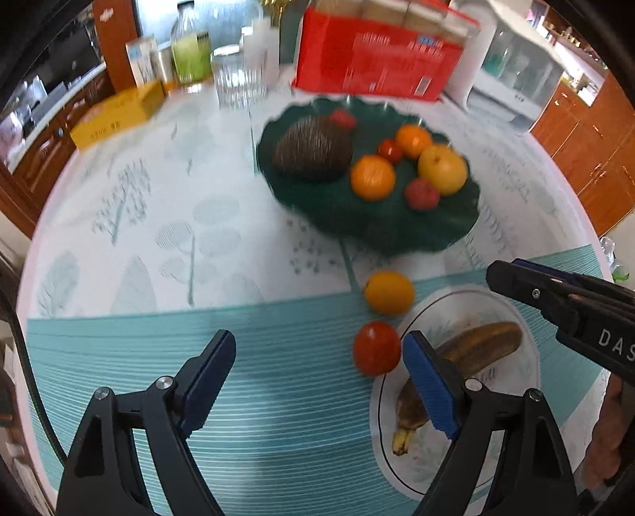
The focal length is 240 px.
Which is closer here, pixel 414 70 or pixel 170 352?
pixel 170 352

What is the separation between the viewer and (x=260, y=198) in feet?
0.707

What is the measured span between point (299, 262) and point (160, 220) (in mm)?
142

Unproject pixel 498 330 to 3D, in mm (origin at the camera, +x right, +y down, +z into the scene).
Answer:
(141, 48, 146)

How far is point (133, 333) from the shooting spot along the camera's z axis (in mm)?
154

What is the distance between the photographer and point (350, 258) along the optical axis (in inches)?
7.77

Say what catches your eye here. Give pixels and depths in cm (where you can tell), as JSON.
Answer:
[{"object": "white dispenser", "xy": [516, 76]}, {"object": "white plate", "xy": [395, 460], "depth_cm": 13.2}, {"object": "glass", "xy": [237, 79]}, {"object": "green-labelled bottle", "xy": [190, 52]}, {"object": "red tomato", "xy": [376, 348], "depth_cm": 14.3}, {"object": "dark green plate", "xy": [397, 234], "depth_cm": 19.5}]

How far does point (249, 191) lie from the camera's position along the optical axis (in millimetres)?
219

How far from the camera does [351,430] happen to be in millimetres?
142

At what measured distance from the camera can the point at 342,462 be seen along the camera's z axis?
132 mm

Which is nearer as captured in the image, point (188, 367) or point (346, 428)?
point (188, 367)

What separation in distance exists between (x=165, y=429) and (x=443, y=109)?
0.551 m

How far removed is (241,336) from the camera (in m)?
0.164

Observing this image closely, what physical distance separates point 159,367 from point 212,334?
54 mm

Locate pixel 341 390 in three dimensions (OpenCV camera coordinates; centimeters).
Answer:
(1.8, 8.4, 15.4)

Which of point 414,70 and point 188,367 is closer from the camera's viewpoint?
point 188,367

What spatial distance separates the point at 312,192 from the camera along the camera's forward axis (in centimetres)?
21.0

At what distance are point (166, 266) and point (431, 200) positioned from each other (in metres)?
0.241
